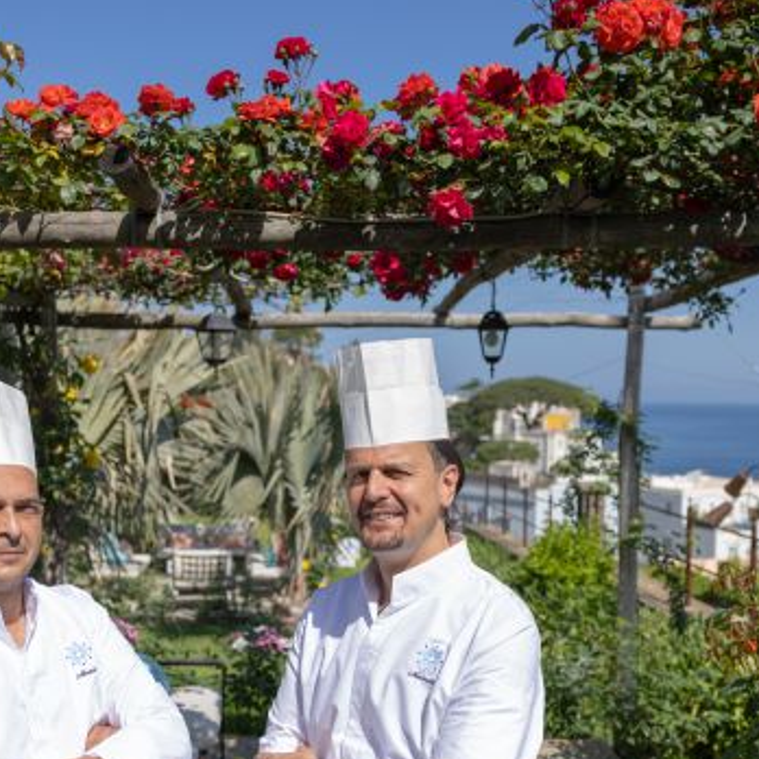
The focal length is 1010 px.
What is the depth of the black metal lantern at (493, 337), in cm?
536.7
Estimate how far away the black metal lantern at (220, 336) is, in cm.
547.3
